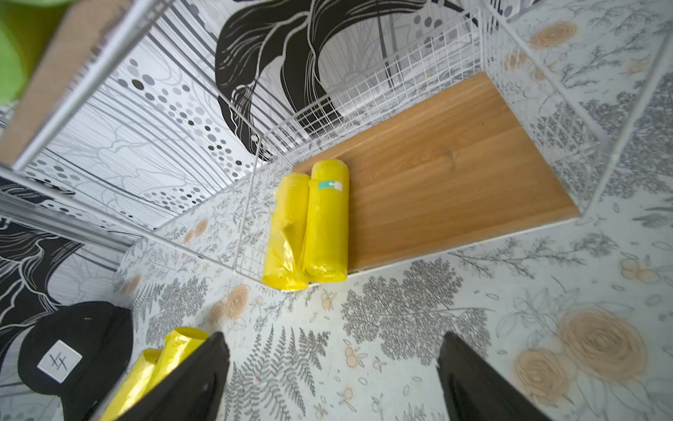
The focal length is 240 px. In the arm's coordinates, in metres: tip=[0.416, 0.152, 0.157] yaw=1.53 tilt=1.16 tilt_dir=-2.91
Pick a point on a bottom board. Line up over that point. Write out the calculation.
Bottom board: pixel (455, 175)
Where the gripper would land: (421, 369)
Error right in the picture ≈ 0.069 m
Error up in the picture ≈ 0.154 m
Picture right, in the arm's axes = (cos(yaw), sin(yaw)) = (cos(1.53), sin(1.53)) = (0.041, 0.999)
Picture up, in the arm's axes = (-sin(yaw), cos(yaw)) = (-0.999, 0.041)
Move = error right × picture right + error up × picture up = 0.069 × (0.041, 0.999) + 0.154 × (-0.999, 0.041) = (-0.151, 0.075) m
Target = tip + move = (0.416, 0.152) + (-0.151, 0.075) = (0.265, 0.227) m
Distance to move = √((-0.151)² + 0.075²) = 0.169 m
Lined up before the move (within 0.02 m)? 0.169 ≥ 0.02, so no
